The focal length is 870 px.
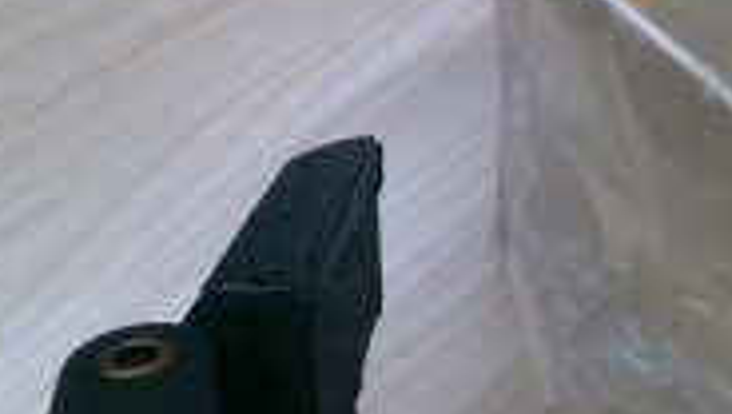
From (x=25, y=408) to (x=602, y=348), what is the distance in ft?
0.592

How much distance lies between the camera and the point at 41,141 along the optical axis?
0.324 meters

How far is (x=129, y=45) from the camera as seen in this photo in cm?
34.5

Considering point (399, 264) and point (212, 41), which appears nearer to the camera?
point (399, 264)

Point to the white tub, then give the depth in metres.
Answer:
(590, 69), 0.161 metres

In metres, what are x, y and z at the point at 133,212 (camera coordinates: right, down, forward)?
(-0.077, 0.002, 0.307)

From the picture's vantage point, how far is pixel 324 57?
0.336 meters

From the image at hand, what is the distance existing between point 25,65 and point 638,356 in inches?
10.32

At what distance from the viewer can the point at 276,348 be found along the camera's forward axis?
0.077 metres

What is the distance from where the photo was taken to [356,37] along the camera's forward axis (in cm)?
34.0

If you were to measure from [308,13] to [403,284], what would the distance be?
12.5cm

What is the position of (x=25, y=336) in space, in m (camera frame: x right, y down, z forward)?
(-0.103, 0.039, 0.287)

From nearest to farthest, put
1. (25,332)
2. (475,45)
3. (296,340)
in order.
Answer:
1. (296,340)
2. (25,332)
3. (475,45)

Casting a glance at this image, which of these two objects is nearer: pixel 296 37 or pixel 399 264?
pixel 399 264

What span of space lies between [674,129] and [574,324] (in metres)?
0.050

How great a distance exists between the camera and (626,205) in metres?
0.166

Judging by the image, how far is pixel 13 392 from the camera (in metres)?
0.277

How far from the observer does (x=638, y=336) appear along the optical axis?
0.172 metres
